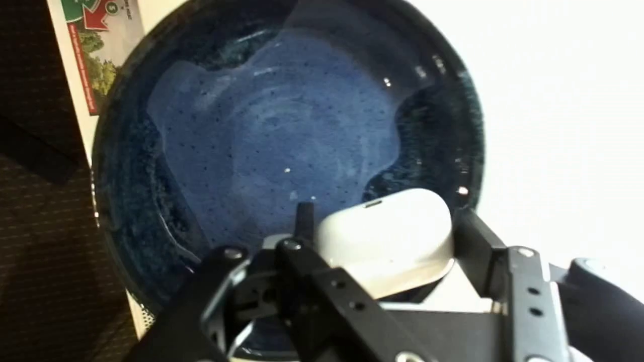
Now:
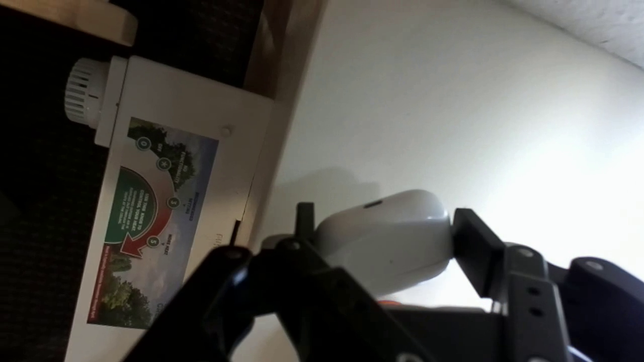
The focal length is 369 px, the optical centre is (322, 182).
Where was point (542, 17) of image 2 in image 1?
out of view
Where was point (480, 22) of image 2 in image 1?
out of view
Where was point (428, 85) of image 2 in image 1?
out of view
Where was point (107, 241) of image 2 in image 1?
[69, 20]
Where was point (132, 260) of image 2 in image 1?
[101, 35]
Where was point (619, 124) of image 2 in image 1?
out of view
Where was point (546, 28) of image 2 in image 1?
out of view
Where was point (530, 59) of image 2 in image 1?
out of view
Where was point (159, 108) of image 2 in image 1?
out of view
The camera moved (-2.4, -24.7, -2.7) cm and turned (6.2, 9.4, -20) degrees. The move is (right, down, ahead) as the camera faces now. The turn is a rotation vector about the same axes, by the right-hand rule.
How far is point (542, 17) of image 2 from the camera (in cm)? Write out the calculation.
Match in image 1: out of view, so can't triangulate
Estimated depth ~ 20.3 cm
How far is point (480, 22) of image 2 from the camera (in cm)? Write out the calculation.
Match in image 1: out of view, so can't triangulate
Estimated depth ~ 19.7 cm
